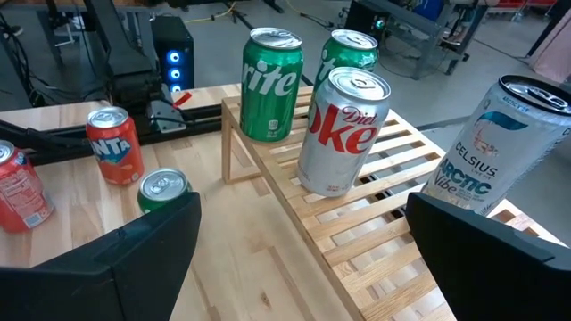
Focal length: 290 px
1. Suppose someone stood far beyond both objects, looking straight back toward the camera. Which would be nearer to them, the red can at <111, 132> or the Diet Coke can at <350, 108>?
the red can
2. Suppose the Diet Coke can at <350, 108> is moved to where the silver can at <516, 127> now sits. Which way does it go in the image, left or right?
right
3. For a time-of-flight sensor at the lens, would the red can at <111, 132> or the green can at <272, 68> return its echo later? Answer the green can at <272, 68> or the red can at <111, 132>.
the red can
4. Suppose a gust pushed the green can at <272, 68> leftward in the camera's view. Would that bring it nearer to the red can at <111, 132> side to side?
yes
5. Which of the gripper's sides, right or left, faces the red can at <111, 132> from the wrist camera's view?
left
